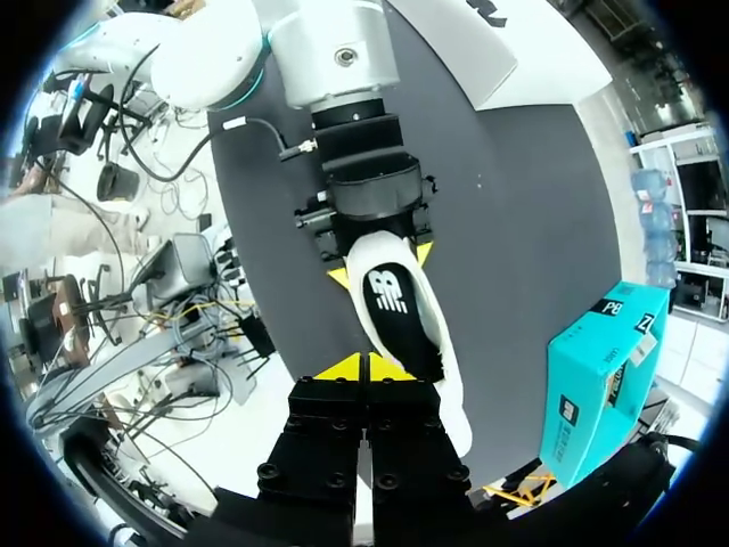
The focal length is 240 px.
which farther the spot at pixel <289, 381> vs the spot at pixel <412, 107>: spot at pixel <289, 381>
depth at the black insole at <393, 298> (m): 0.264
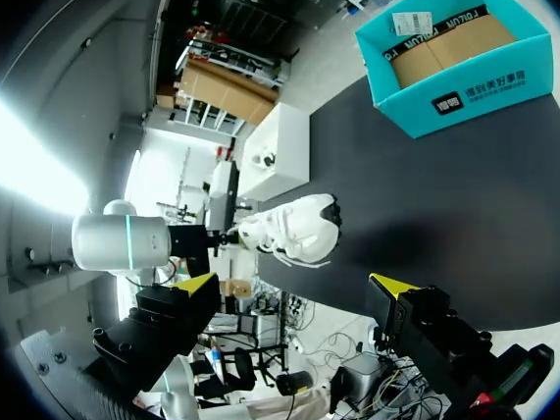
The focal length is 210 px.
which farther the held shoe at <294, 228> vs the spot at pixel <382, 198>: spot at pixel <382, 198>
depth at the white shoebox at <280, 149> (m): 0.682
